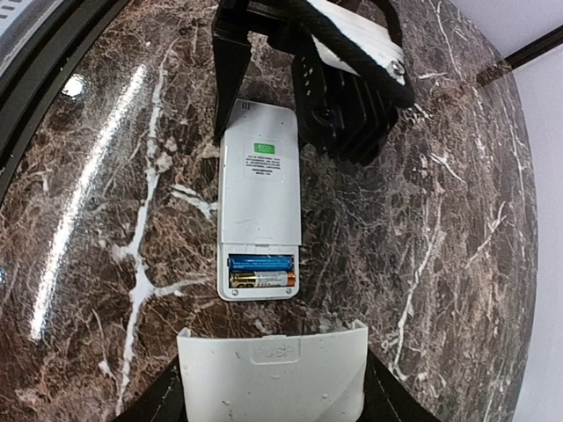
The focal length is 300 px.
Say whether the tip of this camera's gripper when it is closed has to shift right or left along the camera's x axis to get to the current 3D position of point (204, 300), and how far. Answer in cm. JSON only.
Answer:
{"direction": "left", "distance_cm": 4.5}

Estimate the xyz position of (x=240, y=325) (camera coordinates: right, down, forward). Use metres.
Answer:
(-0.022, 0.076, 0.191)

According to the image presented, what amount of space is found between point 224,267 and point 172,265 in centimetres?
3.3

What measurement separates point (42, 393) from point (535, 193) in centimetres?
75.2

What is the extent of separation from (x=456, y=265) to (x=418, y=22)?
1.204 ft

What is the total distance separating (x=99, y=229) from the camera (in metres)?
0.167

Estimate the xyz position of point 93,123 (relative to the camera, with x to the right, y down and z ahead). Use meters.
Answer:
(-0.123, -0.060, 0.175)

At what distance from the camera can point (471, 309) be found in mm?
290

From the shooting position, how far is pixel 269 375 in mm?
74

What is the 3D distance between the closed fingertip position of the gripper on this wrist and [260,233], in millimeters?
105

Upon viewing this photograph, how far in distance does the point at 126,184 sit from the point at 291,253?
0.387 feet

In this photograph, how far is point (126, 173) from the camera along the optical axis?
18.0 cm

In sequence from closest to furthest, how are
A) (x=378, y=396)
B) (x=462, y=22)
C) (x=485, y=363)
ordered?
(x=378, y=396), (x=485, y=363), (x=462, y=22)

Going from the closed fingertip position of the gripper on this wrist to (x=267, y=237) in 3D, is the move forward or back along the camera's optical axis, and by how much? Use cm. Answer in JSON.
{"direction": "forward", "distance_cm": 9.8}

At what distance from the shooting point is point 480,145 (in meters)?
0.361

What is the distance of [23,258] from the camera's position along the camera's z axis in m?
0.143

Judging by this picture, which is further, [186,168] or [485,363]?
[485,363]

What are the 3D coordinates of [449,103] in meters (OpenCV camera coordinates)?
(0.240, -0.148, 0.346)

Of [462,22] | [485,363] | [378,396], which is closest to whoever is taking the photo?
[378,396]

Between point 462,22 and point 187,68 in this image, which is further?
point 462,22

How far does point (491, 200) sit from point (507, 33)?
564mm

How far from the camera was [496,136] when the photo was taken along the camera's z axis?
1.301 feet

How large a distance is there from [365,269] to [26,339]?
255 millimetres

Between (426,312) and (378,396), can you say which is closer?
(378,396)

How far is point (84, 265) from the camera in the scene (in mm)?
159

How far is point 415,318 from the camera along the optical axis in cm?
25.1

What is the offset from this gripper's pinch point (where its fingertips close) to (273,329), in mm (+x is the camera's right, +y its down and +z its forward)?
(-1, 29, 105)
